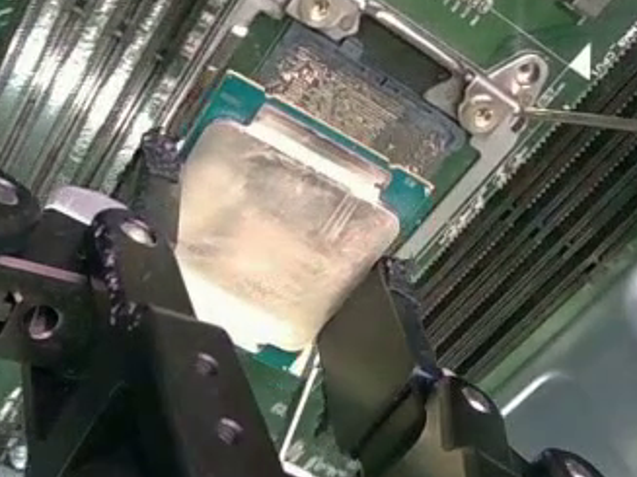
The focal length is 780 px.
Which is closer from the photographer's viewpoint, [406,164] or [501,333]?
[406,164]

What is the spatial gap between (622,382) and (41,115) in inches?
6.32

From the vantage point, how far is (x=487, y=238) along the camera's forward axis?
0.681 ft

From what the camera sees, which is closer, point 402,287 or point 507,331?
point 402,287

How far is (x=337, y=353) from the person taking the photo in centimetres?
14.9

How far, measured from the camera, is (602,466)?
199 mm

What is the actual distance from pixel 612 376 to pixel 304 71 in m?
0.114

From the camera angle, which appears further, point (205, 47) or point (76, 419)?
point (205, 47)

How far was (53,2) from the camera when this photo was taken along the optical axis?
0.543ft

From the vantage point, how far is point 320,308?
0.511ft

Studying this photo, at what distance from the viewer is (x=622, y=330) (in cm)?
21.7

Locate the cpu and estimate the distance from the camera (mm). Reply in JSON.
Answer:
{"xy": [281, 220], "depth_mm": 145}

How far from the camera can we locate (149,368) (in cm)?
8.1

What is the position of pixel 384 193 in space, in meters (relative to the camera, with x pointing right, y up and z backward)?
(0.012, 0.008, -0.149)

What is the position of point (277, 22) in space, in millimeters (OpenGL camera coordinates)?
(-9, 48, -175)

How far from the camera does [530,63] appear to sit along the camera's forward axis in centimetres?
18.7
